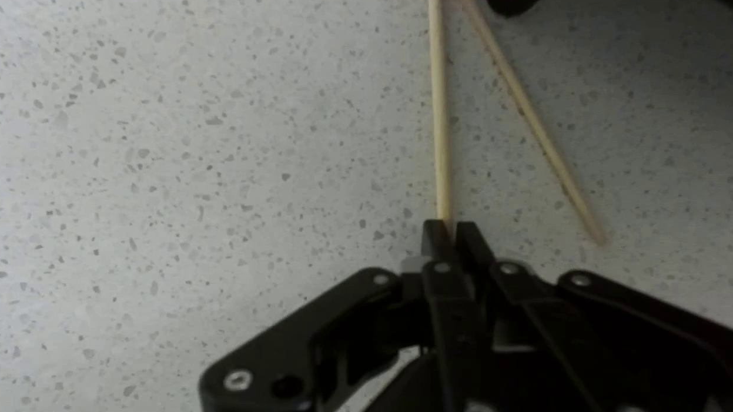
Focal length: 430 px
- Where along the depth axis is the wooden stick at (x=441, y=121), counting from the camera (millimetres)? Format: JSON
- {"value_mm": 179}
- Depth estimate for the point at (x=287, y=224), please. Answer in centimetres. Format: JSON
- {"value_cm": 17.6}
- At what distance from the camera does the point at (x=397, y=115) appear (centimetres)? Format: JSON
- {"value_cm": 17.9}
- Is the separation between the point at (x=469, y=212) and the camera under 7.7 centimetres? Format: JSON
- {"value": false}
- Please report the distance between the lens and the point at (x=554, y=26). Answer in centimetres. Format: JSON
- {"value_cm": 18.4}
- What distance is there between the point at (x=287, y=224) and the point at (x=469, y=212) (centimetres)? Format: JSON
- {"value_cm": 7.6}
